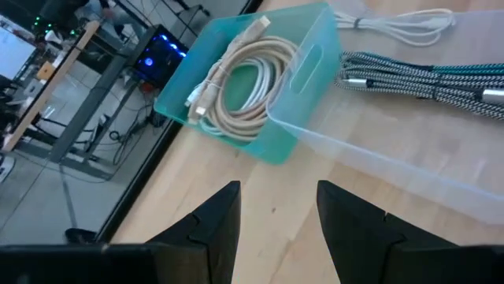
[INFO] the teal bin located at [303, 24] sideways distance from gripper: 0.050 m to the right.
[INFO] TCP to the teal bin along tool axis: 0.249 m.
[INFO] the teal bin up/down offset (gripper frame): 0.088 m up.
